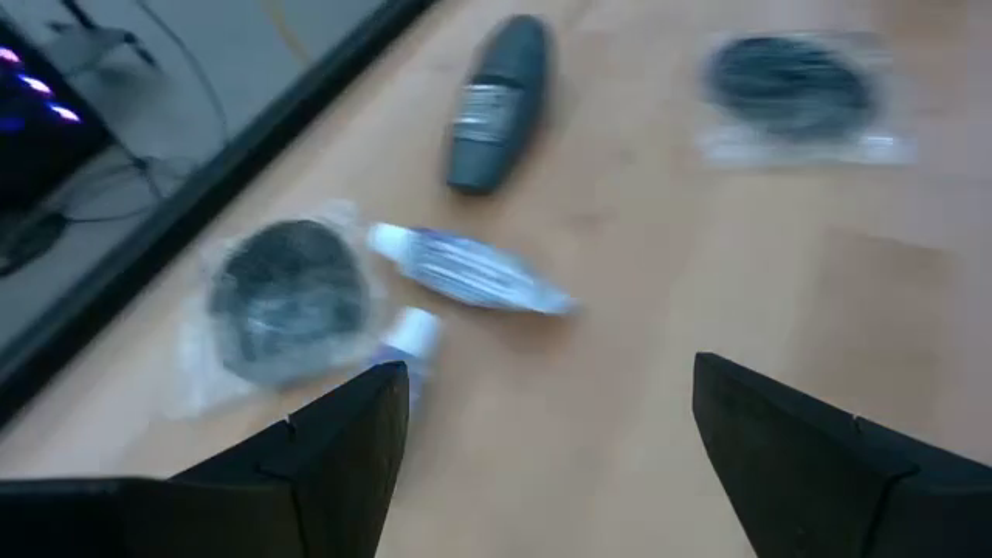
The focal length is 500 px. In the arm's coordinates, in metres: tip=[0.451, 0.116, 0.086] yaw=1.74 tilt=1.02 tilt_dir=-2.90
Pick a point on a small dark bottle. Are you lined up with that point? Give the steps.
Small dark bottle: pixel (498, 118)
Where the gripper would land, going straight down: (559, 492)
Error right in the image ≈ -0.017 m
Error up in the image ≈ 0.176 m
Image right, in the arm's axes = (cos(yaw), sin(yaw)) = (cos(1.74), sin(1.74)) = (-0.168, 0.986)
Image up, in the arm's axes = (-sin(yaw), cos(yaw)) = (-0.986, -0.168)
Move = error right × image right + error up × image up = -0.017 × (-0.168, 0.986) + 0.176 × (-0.986, -0.168) = (-0.171, -0.046) m
Goal = tip + move = (0.451, 0.116) + (-0.171, -0.046) = (0.280, 0.070) m
Distance to move = √((-0.171)² + (-0.046)²) = 0.177 m
Lined up (within 0.02 m)? 0.177 ≥ 0.02, so no
